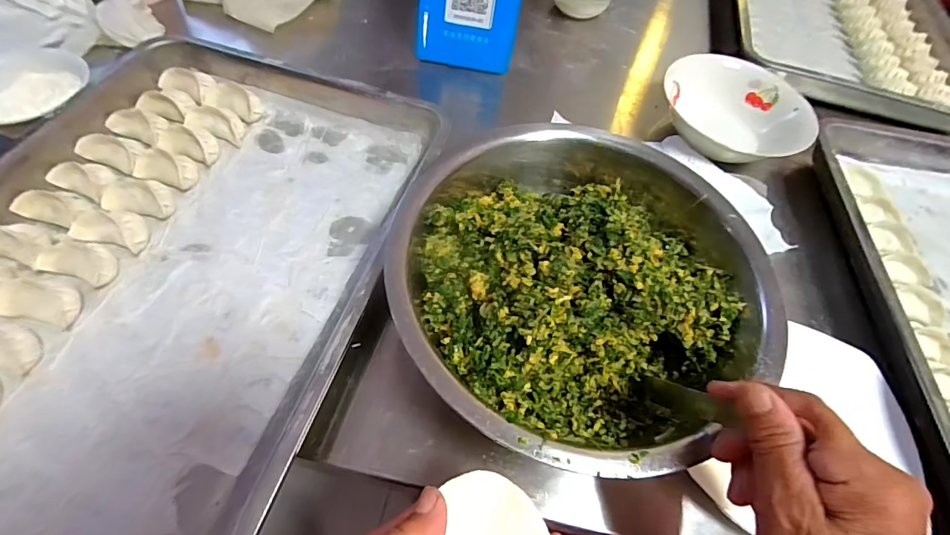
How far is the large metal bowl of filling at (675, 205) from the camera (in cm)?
35.0
